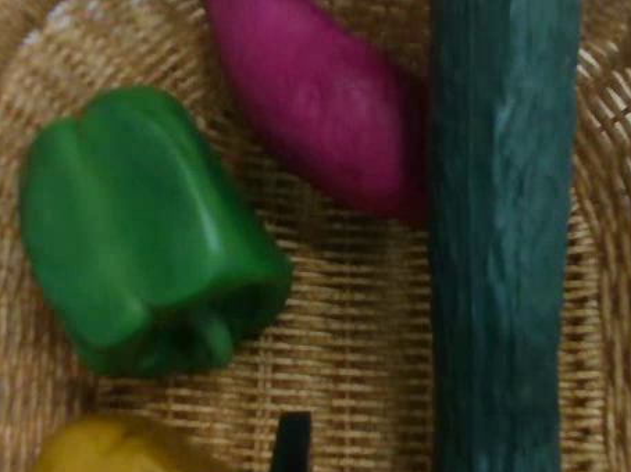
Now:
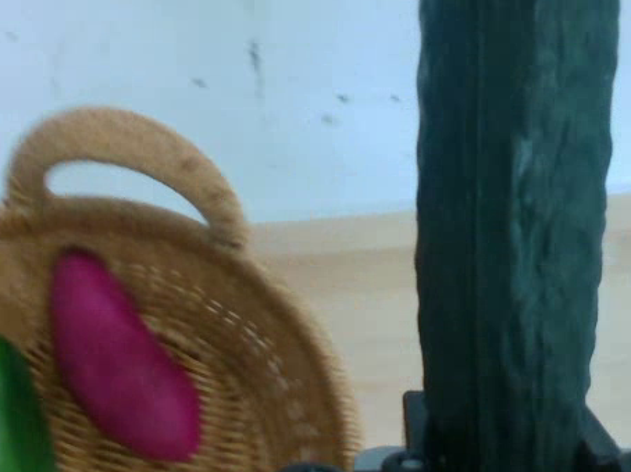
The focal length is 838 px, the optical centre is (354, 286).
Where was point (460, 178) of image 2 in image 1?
moved
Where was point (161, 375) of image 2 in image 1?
[405, 85]
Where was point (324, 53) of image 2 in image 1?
out of view
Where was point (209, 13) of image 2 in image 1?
out of view
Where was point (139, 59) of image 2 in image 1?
out of view
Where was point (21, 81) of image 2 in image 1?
out of view
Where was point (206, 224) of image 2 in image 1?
out of view
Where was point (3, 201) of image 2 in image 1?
out of view
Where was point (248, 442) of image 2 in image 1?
hidden
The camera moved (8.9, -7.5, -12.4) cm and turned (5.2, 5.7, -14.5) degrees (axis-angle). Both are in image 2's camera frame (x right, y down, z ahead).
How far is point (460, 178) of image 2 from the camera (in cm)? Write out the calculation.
In image 1: it moved, so can't triangulate
Depth by eye ≈ 13.3 cm
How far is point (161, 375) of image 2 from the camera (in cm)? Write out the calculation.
In image 1: (405, 85)
Lens distortion: small
Corrected for the turn = (405, 85) rotated by (-5.2, -5.7, 14.5) degrees = (360, 172)
Shift in y = 172 − 375 = -203 px
Pixels from centre = 172 − 286 = -114 px
Depth = (focal length × move down − pixels from centre × move ahead) ÷ shift = (838 × (-7.5) − (-114) × (-12.4)) ÷ (-203) = (-6285 − 1413.6) ÷ (-203) = -7698.6 ÷ (-203) = 37.9 cm
